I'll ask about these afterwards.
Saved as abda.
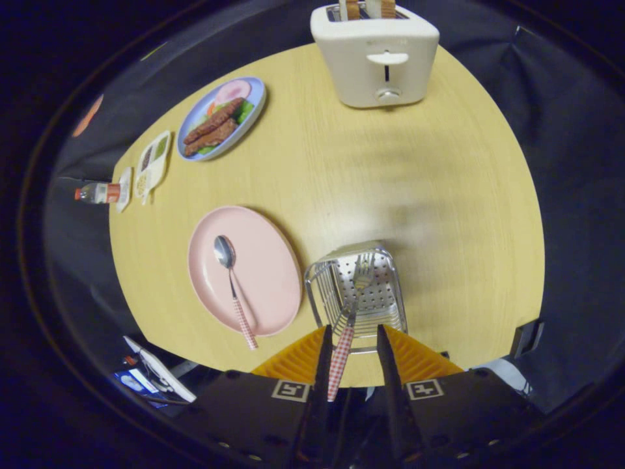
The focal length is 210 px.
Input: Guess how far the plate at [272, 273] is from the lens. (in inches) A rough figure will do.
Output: 11 inches
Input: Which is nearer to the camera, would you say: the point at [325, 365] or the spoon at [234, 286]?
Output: the point at [325, 365]
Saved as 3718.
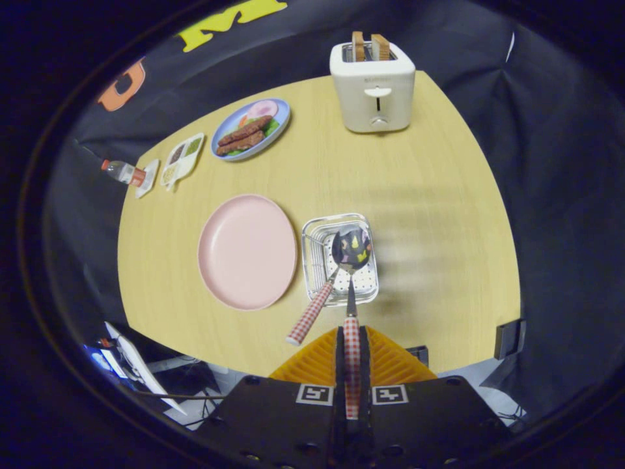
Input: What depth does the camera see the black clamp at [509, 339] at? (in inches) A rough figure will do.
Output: 7 inches
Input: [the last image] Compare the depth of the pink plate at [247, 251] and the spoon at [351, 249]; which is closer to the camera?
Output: the spoon
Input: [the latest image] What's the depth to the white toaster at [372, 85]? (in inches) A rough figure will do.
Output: 8 inches
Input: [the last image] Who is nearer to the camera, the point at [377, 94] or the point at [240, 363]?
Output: the point at [377, 94]
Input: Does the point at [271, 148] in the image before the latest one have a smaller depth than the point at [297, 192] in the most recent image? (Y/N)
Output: Y
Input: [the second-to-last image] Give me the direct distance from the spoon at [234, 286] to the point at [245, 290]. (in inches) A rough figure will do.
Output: 1 inch
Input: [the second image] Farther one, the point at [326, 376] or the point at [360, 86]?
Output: the point at [360, 86]
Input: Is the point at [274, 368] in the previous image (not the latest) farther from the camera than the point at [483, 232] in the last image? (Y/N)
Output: N
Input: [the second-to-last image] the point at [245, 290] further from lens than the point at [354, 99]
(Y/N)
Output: Y
